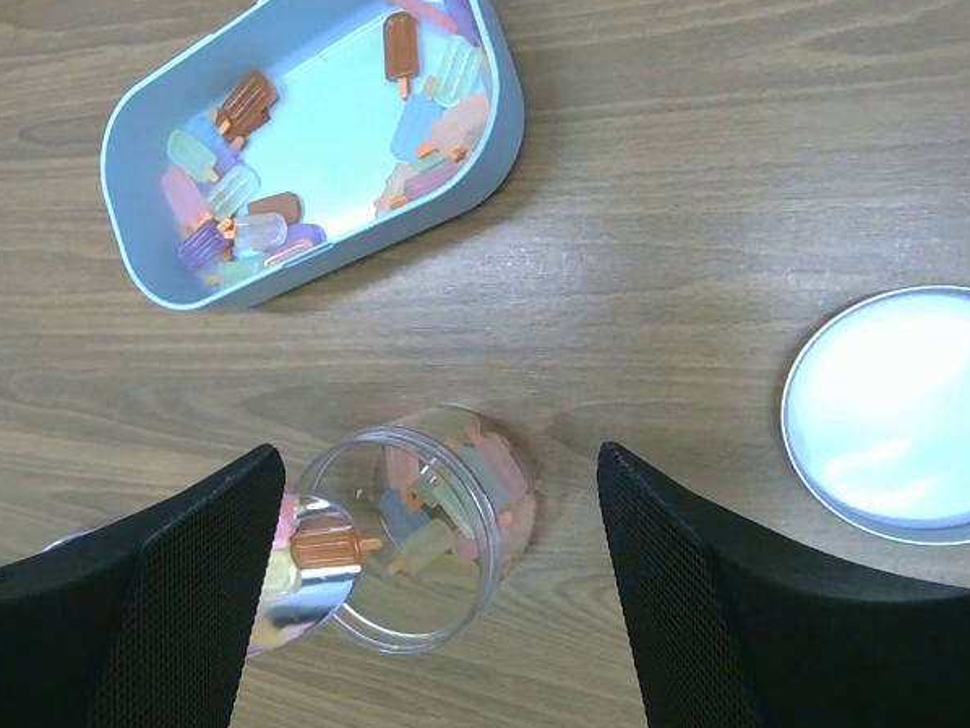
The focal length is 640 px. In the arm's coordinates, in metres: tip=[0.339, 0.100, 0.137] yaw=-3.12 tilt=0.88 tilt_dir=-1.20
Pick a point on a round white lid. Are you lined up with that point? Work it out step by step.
Round white lid: at (881, 388)
Spot straight below the gripper: (564, 404)
Gap right in the image ≈ 0.111 m
Gap up in the image ≈ 0.009 m
Image right, in the arm's axes = (cos(yaw), sin(yaw)) = (cos(-3.12), sin(-3.12)) = (-1.000, -0.022)
Image up, in the arm's axes = (-sin(yaw), cos(yaw)) = (0.022, -1.000)
Move = gap right · image right + gap up · image up = 0.111 · (-1.000, -0.022) + 0.009 · (0.022, -1.000) = (-0.111, -0.011) m
Target = tip + move = (0.339, 0.100) + (-0.111, -0.011) = (0.228, 0.089) m
Distance to move = √((-0.111)² + (-0.011)²) = 0.112 m
Lined up (within 0.02 m)? 0.112 ≥ 0.02, so no
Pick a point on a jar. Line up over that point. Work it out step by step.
Jar: at (433, 485)
Spot straight below the gripper: (564, 404)
Gap right in the image ≈ -0.048 m
Gap up in the image ≈ -0.031 m
Image right, in the arm's axes = (cos(yaw), sin(yaw)) = (cos(-3.12), sin(-3.12)) = (-1.000, -0.022)
Image up, in the arm's axes = (-sin(yaw), cos(yaw)) = (0.022, -1.000)
Move = gap right · image right + gap up · image up = -0.048 · (-1.000, -0.022) + (-0.031) · (0.022, -1.000) = (0.047, 0.032) m
Target = tip + move = (0.339, 0.100) + (0.047, 0.032) = (0.386, 0.132) m
Distance to move = √(0.047² + 0.032²) = 0.057 m
Lined up before the move (within 0.02 m)? 0.057 ≥ 0.02, so no
